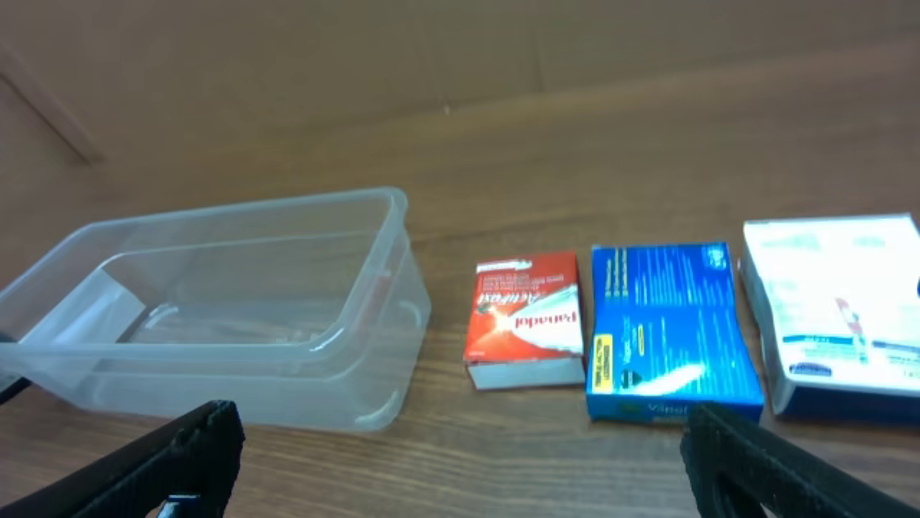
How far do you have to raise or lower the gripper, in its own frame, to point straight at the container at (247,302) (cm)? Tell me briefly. Shift 14.4 centimeters down.
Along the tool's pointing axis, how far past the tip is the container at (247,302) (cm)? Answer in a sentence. The approach-axis offset between the TCP and the container at (247,302) is 29.7 centimeters.
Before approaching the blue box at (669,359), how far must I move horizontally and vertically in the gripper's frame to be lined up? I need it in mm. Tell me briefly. It's 110 millimeters to the right and 77 millimeters down.
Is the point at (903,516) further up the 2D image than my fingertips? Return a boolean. False.
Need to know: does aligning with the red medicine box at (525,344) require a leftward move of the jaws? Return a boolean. false
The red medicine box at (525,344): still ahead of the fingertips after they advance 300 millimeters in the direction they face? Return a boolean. false
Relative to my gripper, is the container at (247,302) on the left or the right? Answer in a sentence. The lateral correction needed for the container at (247,302) is to the left.
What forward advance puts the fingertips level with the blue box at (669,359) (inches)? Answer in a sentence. Projected onto the approach axis, the distance from the fingertips to the blue box at (669,359) comes to 5.0 inches.
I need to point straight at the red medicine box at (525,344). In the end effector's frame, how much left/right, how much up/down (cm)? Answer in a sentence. It's 4.0 centimeters to the right and 9.0 centimeters down in the gripper's frame.
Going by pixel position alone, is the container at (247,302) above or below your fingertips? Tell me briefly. In the picture, the container at (247,302) is above the fingertips.
